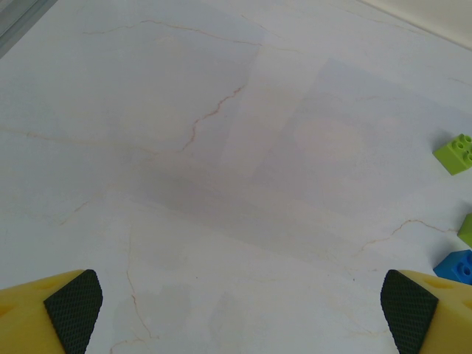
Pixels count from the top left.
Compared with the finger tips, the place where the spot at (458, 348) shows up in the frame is lower.
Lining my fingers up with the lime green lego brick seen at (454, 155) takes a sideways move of 22.3 cm right.
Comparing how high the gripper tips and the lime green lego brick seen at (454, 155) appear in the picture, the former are lower.
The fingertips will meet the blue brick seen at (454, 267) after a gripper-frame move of 18.5 cm right, 10.5 cm down and 12.1 cm forward.
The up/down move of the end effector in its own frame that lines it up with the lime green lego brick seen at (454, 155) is 3.7 cm down.
